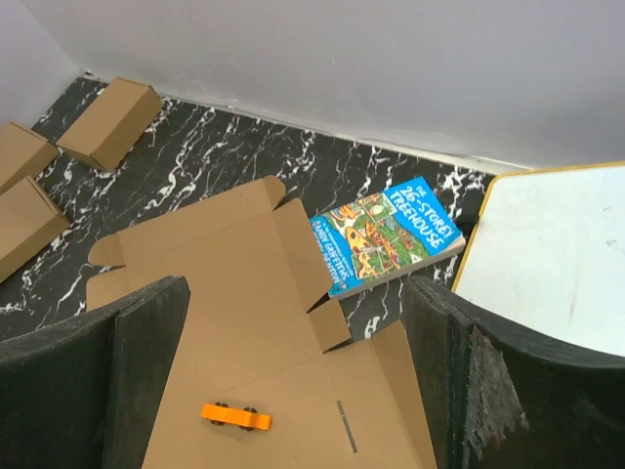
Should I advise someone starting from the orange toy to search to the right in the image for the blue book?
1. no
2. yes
2.
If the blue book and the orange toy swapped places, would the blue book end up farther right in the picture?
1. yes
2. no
2.
